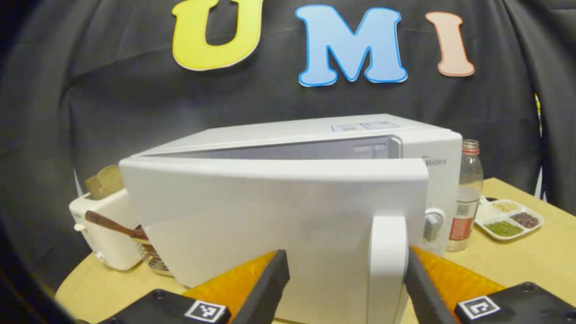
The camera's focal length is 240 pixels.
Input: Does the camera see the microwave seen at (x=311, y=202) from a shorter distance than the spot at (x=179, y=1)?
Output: Yes.
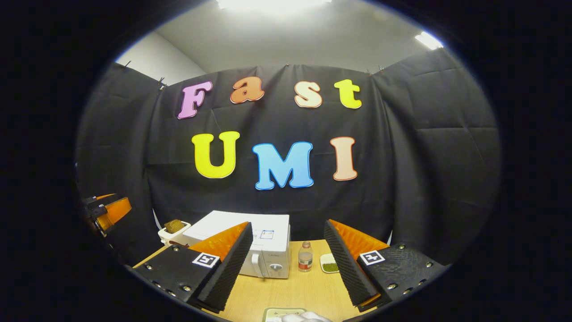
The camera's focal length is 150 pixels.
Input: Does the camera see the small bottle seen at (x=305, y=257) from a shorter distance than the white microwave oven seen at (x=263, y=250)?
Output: No.
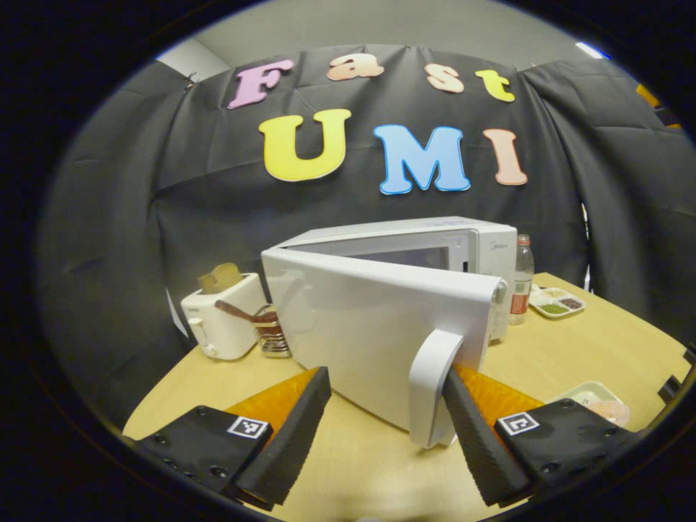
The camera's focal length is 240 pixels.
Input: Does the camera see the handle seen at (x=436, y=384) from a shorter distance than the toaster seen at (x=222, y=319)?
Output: Yes.
